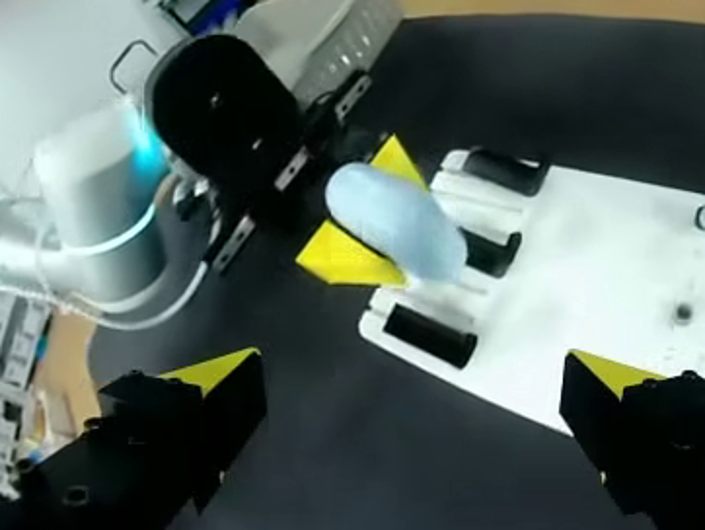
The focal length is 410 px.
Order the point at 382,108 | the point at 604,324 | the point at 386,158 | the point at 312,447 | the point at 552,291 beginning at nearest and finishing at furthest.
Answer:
the point at 386,158, the point at 604,324, the point at 552,291, the point at 312,447, the point at 382,108

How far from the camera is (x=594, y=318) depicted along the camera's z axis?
20.2 cm

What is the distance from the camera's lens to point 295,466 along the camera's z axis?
0.939 ft

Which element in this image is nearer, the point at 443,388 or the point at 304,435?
the point at 443,388

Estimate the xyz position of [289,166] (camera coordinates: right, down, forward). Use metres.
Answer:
(-0.035, -0.051, 0.214)

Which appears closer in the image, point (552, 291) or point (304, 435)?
point (552, 291)

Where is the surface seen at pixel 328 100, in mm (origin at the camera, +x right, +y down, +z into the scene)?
(-16, -90, 216)

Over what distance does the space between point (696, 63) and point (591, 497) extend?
1.049 ft

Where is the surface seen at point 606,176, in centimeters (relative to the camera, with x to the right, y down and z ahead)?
(16.3, -5.5, 22.6)

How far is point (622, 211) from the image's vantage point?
0.696ft

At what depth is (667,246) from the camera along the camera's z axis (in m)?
0.187

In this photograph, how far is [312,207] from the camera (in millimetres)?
216

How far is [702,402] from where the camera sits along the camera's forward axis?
0.179 feet

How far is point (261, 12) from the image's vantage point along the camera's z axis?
0.598 meters

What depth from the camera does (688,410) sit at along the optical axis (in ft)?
0.178

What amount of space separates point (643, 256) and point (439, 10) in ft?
6.375

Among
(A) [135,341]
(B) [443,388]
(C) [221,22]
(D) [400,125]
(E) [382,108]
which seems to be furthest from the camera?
(C) [221,22]

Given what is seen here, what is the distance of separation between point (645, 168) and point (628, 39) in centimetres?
14.0

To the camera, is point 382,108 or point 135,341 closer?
point 382,108

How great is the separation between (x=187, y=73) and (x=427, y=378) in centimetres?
22.3

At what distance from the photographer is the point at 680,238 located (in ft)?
0.601

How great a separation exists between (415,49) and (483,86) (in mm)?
124

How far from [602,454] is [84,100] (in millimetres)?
4104
